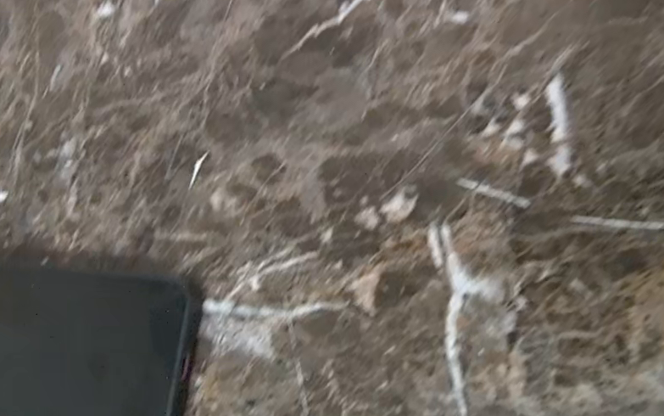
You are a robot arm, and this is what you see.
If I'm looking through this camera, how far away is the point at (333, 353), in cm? approx. 23.3 centimetres
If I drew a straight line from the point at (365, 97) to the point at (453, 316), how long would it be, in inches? approx. 4.0 inches
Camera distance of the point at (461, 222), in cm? approx. 22.3 centimetres
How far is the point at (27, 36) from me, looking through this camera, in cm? approx. 38.1 centimetres
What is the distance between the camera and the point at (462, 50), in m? approx. 0.243 metres
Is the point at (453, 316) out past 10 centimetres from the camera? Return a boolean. true
